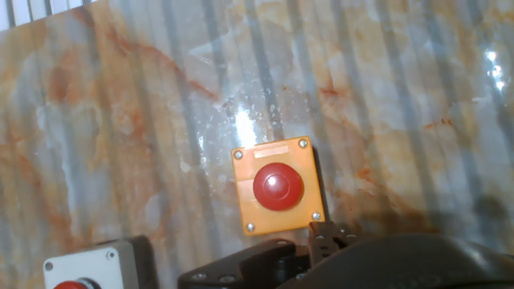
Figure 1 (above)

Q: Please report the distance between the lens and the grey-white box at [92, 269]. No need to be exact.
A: 32cm
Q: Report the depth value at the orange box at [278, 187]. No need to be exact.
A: 30cm
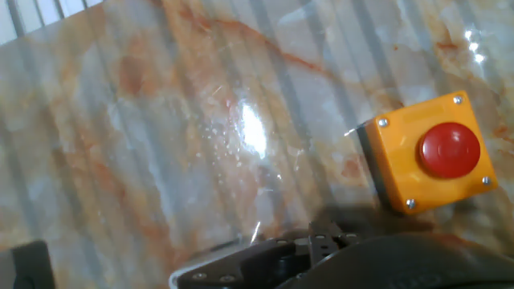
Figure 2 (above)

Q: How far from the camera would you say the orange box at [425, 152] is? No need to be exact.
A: 25cm
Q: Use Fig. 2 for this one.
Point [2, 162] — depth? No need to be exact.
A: 35cm
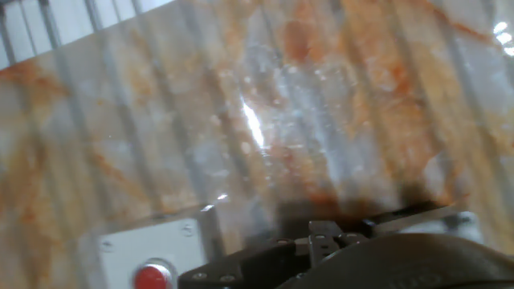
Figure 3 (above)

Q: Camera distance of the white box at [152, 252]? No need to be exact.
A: 26cm
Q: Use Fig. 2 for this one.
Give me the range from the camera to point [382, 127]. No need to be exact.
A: 28cm
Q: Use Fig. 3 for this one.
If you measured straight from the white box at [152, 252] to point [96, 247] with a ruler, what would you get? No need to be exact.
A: 12cm
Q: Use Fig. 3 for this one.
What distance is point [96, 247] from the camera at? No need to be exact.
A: 35cm
